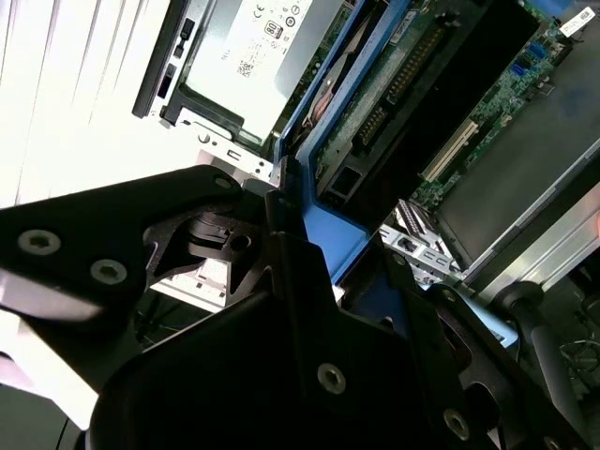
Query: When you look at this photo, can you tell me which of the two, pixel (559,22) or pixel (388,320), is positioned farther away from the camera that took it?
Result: Pixel (559,22).
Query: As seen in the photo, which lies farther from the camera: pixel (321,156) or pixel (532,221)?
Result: Pixel (532,221).
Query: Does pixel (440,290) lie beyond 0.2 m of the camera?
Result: No.
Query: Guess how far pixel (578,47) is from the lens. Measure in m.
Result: Approximately 0.393 m.
